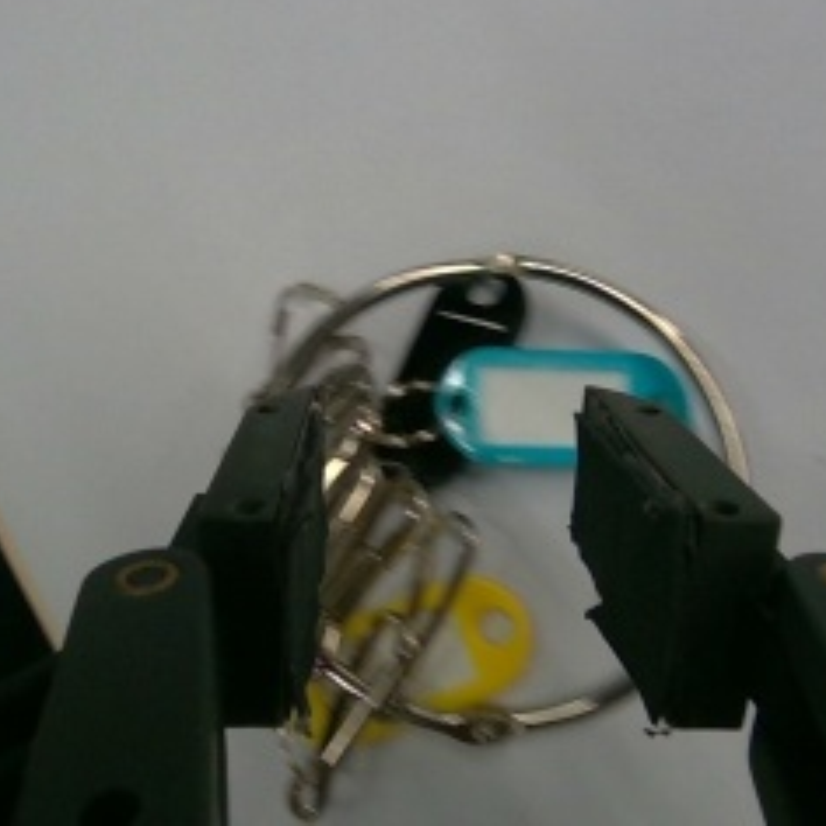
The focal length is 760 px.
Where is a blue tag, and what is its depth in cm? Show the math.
Position in the image: (509, 393)
Edge pixels: (561, 351), (561, 463)
Size in pixels = 463 - 351 = 112 px
Actual size ≈ 2.1 cm
Distance = focal length * actual size / size in pixels = 760 * 2.1 / 112 = 14.2 cm
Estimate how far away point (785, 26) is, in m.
0.163
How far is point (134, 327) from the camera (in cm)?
17.1
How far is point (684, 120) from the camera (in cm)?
16.2
